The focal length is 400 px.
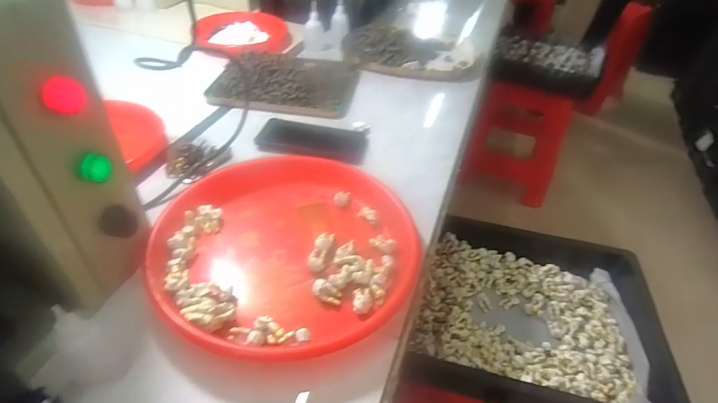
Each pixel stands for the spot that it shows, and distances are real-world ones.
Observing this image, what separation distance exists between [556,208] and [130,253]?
6.237ft

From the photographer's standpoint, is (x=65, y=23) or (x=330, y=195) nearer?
(x=65, y=23)

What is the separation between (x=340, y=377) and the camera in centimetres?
37.0

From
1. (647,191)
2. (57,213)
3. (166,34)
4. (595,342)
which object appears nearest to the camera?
(57,213)

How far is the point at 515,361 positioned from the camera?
617 millimetres

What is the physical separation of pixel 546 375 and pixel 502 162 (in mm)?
1467

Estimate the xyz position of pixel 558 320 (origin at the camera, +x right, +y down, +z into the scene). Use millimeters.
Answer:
(345, 208, 716)

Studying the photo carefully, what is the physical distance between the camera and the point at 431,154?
0.702 m

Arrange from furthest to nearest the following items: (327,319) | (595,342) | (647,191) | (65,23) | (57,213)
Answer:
(647,191) > (595,342) > (327,319) > (57,213) > (65,23)

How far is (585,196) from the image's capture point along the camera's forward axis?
1.896 metres

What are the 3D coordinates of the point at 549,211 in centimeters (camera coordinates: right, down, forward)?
(87.7, 5.0, 192.4)

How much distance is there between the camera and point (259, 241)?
484 mm

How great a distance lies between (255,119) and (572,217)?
1672 mm

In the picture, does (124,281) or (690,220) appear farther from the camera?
(690,220)

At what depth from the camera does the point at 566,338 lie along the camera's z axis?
26.90 inches

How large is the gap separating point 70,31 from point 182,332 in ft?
0.841

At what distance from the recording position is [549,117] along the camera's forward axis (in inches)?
68.48

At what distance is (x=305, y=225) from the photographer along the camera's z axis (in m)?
0.507

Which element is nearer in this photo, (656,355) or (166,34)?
(656,355)

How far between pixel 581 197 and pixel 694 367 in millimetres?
759

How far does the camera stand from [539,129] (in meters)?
1.786

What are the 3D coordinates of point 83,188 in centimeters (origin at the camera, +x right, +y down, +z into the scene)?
(-24.5, -1.1, 34.5)

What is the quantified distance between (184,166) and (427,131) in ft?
1.394
